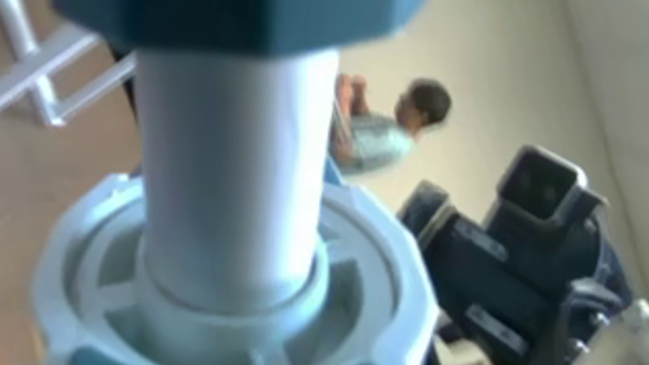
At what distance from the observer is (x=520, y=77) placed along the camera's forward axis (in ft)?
12.123

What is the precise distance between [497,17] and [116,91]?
3.000m

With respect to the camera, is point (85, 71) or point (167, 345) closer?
point (167, 345)

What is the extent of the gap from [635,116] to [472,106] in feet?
2.387

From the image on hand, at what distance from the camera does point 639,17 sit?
3.197 m

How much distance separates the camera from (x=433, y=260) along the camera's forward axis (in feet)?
1.586

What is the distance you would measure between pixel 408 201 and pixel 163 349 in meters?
0.398

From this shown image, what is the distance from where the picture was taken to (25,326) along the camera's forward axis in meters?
0.502

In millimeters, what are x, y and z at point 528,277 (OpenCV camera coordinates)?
(129, 61, 473)

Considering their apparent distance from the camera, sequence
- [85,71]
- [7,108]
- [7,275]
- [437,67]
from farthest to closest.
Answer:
1. [437,67]
2. [85,71]
3. [7,108]
4. [7,275]

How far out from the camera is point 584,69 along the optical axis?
373.6cm

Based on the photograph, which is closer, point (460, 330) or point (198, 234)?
point (198, 234)

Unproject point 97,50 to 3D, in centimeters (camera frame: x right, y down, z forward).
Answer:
(-33.2, -19.4, 93.6)

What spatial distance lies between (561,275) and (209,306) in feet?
1.404

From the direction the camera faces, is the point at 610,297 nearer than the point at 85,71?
Yes

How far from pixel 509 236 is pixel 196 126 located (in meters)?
0.443

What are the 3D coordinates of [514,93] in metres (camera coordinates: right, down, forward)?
(0.956, -0.466, 3.706)

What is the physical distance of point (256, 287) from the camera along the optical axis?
0.075 meters

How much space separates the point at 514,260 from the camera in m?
0.477

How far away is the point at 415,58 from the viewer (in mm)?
3619

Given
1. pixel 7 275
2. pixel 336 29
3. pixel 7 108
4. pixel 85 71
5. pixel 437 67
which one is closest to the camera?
pixel 336 29

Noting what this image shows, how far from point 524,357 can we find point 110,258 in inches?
16.85

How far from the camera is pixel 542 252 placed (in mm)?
475
